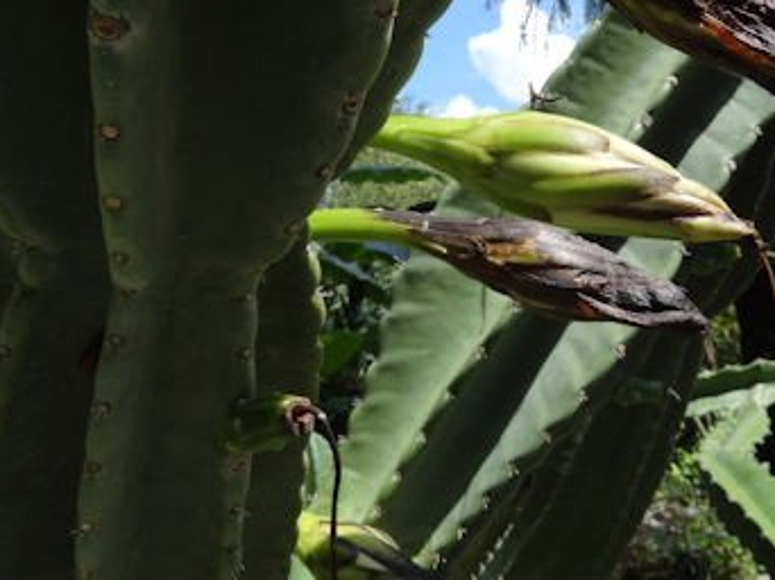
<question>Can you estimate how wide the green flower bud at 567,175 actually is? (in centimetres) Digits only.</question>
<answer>4</answer>
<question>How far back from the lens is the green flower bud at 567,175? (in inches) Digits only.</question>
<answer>27</answer>
